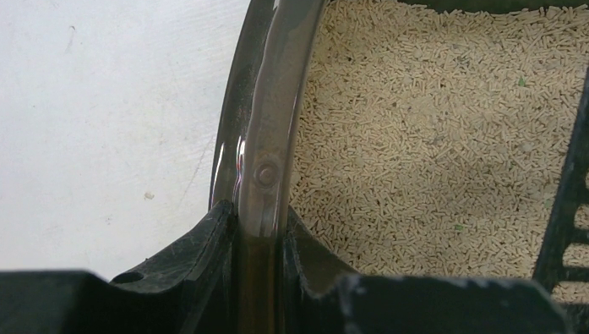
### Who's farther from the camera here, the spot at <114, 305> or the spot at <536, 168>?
the spot at <536, 168>

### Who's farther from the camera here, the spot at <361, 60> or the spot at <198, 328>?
the spot at <361, 60>

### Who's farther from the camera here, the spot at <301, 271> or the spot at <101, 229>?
the spot at <101, 229>

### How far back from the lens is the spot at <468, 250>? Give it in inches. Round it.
about 10 in

